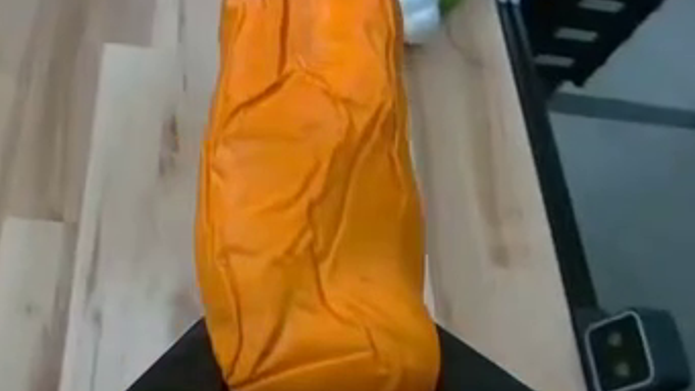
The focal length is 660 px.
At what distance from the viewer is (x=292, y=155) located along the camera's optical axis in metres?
0.090

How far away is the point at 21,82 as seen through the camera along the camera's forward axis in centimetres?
41.6

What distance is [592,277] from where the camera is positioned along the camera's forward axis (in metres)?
0.491

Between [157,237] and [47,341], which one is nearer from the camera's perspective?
[47,341]

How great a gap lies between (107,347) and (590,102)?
1770 mm

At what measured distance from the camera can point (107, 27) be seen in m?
0.460

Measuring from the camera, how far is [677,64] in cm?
210.9

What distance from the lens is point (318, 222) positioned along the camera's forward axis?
8.7 cm

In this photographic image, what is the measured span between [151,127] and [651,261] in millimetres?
1508

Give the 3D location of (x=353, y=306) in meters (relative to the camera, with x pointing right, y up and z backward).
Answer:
(0.001, -0.014, -0.083)

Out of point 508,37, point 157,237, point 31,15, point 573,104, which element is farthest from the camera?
point 573,104

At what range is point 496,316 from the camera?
43.5 cm

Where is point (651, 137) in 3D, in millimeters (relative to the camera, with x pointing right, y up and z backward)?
(799, 151, -1899)

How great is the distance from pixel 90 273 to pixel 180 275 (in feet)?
0.172

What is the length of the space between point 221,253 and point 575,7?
2.401 ft

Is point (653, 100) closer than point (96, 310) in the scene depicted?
No

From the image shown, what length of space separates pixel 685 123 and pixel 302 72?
2099mm

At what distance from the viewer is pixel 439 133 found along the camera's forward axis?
19.69 inches

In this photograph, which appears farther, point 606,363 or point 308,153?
point 606,363

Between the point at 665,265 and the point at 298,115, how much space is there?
1.760 metres

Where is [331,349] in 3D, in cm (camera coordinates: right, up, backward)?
(-0.2, -1.9, -7.9)

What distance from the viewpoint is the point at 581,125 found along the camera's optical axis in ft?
6.050

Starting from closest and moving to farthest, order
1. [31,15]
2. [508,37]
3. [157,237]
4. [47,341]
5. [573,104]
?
[47,341]
[157,237]
[31,15]
[508,37]
[573,104]
